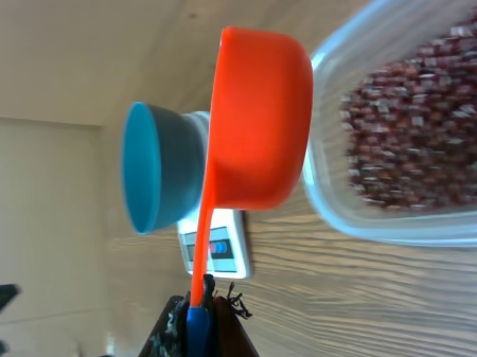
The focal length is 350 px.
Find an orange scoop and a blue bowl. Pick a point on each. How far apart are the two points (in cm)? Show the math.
Orange scoop: at (262, 91), depth ≈ 9.4 cm
Blue bowl: at (163, 149), depth ≈ 36.6 cm
Gap in the image plane ≈ 6.4 cm
Depth gap = 36.6 - 9.4 = 27.2 cm
Distance = sqrt(gap in the image plane^2 + depth gap^2) = sqrt(6.4^2 + 27.2^2) = 27.9 cm
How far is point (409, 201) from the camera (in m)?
0.187
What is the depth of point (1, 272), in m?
1.024
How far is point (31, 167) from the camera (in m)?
1.059
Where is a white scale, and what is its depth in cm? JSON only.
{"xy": [227, 253], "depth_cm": 41.2}
